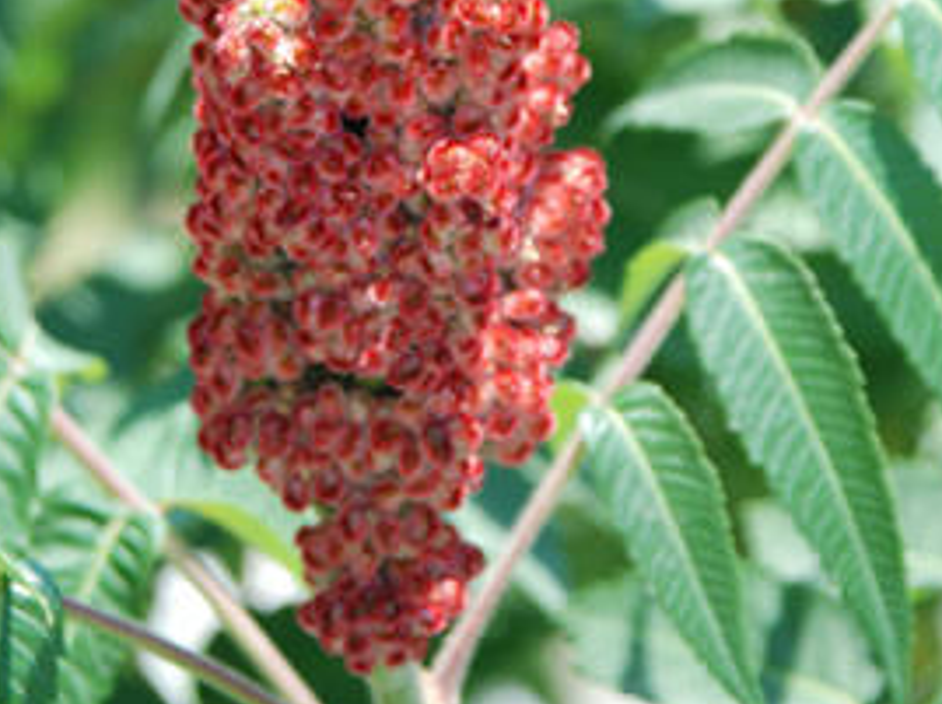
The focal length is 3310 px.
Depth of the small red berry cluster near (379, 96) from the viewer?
Approximately 458 millimetres
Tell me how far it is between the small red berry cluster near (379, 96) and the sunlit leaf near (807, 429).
Approximately 83 millimetres
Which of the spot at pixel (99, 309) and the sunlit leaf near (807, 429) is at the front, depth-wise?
The sunlit leaf near (807, 429)
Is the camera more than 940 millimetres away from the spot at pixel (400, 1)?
No
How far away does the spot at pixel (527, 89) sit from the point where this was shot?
Approximately 475 millimetres
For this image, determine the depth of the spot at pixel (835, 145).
Approximately 511 millimetres
